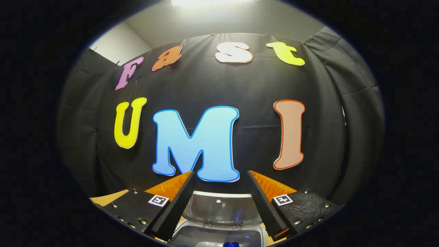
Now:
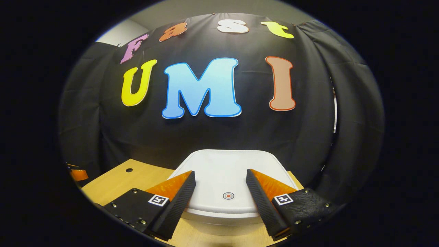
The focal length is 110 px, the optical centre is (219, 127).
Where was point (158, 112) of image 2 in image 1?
[149, 164]
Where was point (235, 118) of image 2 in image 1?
[232, 182]
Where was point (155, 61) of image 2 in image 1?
[145, 100]
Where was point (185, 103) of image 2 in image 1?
[176, 162]
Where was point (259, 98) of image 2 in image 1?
[262, 160]
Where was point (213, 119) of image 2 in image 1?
[208, 182]
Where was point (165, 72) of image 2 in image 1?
[154, 119]
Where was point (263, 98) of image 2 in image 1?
[267, 159]
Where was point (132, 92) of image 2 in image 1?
[123, 132]
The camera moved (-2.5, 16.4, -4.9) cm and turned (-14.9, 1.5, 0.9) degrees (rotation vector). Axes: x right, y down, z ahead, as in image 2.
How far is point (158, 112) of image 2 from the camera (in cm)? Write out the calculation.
In image 1: (149, 164)
Lens distortion: too large to triangulate
Estimated depth ~ 46.3 cm
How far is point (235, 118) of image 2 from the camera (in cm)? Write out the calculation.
In image 1: (232, 182)
Lens distortion: too large to triangulate
Estimated depth ~ 43.2 cm
